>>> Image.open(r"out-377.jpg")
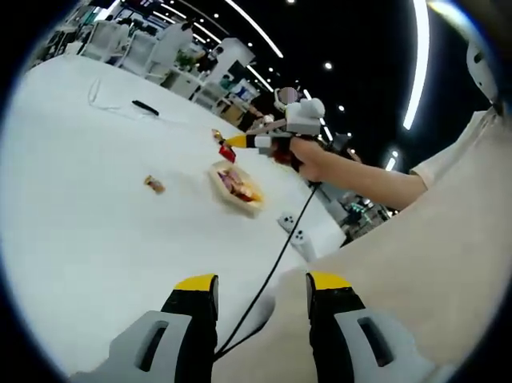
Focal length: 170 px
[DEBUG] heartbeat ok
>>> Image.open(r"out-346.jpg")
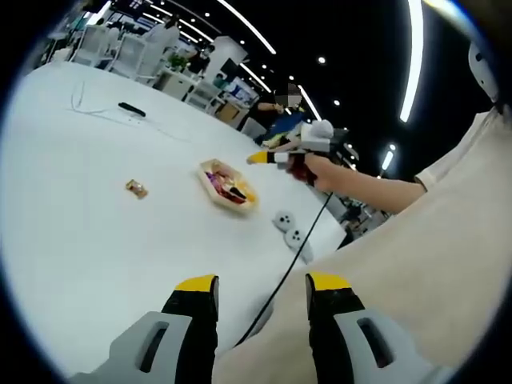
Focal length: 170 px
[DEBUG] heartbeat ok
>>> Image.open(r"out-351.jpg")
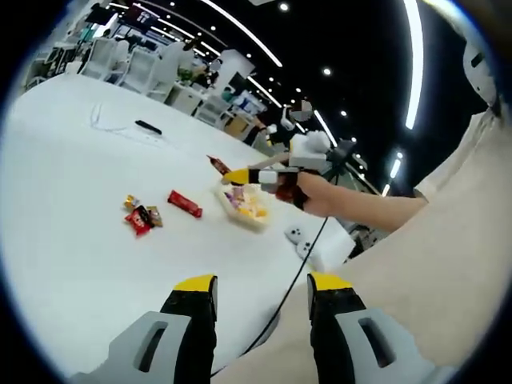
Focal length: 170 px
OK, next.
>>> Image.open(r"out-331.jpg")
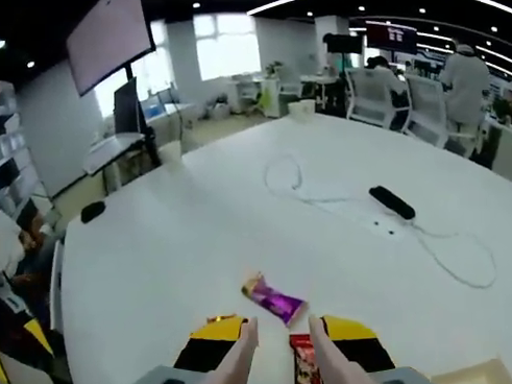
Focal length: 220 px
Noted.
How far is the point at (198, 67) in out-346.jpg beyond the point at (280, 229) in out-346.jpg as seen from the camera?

About 233.4 centimeters.

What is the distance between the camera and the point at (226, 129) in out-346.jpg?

About 109.0 centimeters.

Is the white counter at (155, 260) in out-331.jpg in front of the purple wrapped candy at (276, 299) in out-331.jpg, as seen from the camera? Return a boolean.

False

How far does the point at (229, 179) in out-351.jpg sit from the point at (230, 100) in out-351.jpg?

About 389.8 centimeters.

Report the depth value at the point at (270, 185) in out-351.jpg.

About 29.9 centimeters.

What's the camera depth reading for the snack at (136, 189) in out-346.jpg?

About 24.9 centimeters.

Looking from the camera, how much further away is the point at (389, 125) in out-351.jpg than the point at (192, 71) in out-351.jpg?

About 49.7 centimeters.

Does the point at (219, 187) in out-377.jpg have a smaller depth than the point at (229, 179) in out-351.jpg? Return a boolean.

False

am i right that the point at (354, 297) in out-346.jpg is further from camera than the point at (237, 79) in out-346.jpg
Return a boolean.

False

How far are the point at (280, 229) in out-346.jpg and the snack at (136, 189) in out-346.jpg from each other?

About 44.4 centimeters.

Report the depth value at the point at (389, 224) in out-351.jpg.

About 25.3 centimeters.

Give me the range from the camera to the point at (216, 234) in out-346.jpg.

About 33.8 centimeters.

